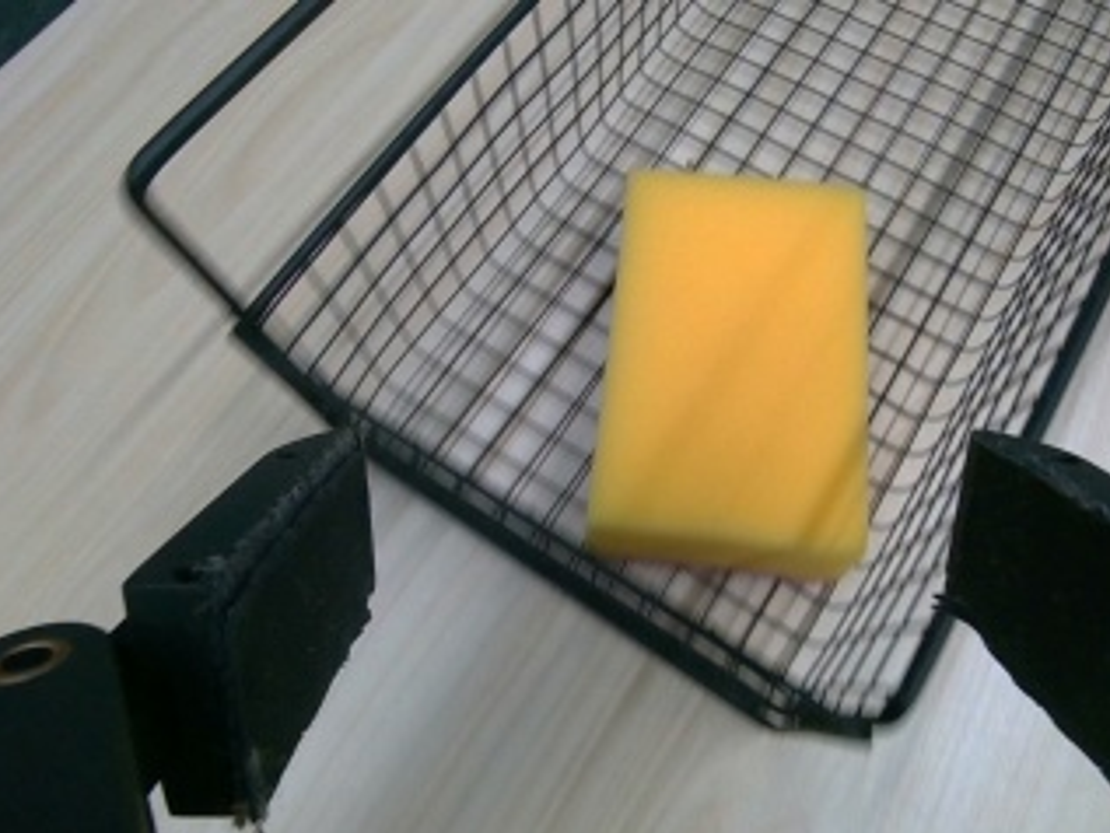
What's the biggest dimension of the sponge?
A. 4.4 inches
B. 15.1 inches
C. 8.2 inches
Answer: A
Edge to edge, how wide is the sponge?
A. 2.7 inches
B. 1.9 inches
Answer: A
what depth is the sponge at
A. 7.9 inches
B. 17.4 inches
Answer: A
